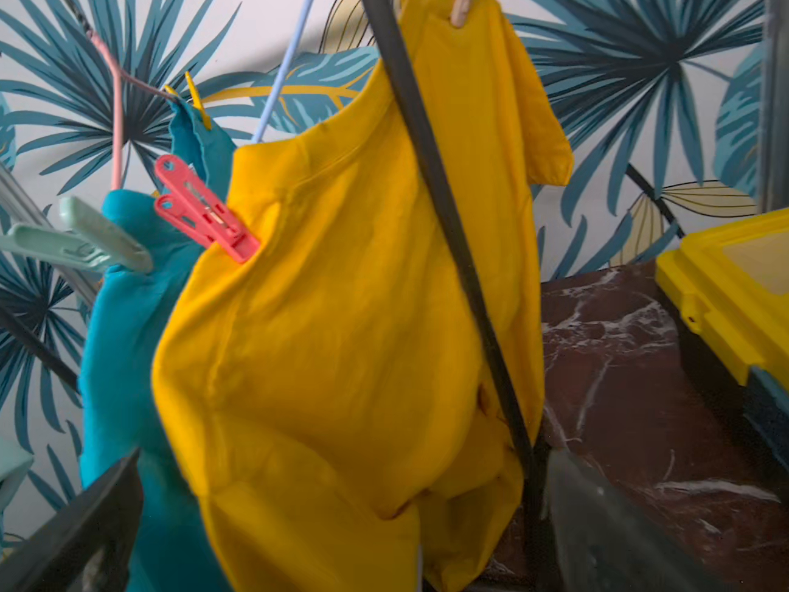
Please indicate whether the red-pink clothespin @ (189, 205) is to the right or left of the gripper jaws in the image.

left

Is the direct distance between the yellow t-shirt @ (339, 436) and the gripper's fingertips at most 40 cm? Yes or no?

Yes.

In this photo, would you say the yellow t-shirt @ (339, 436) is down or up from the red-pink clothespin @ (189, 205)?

down

